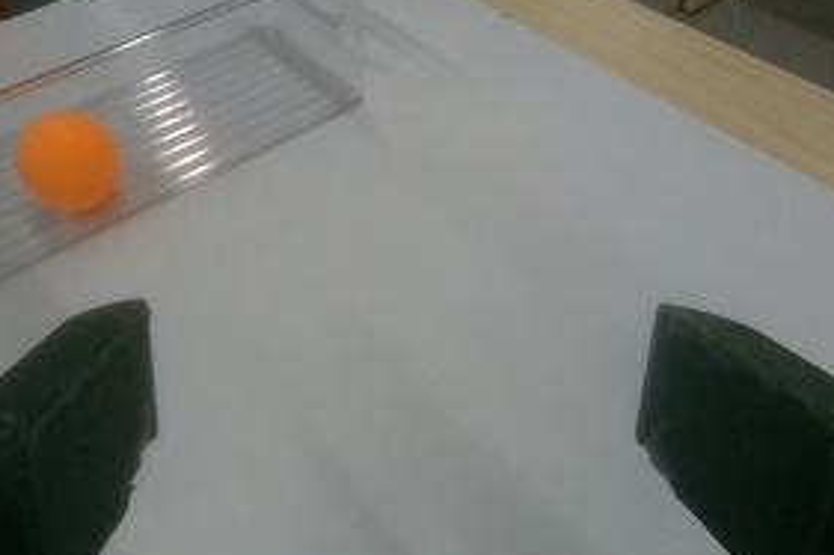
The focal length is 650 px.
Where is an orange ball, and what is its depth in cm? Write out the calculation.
Pixel: (63, 146)
Opposite edges: (16, 161), (117, 161)
Apparent size = 117 - 16 = 101 px
Physical size: about 3.8 cm
Depth = focal length * physical size / apparent size = 650 * 3.8 / 101 = 24.5 cm
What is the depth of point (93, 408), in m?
0.071
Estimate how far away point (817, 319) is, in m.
0.228
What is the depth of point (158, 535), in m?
0.194
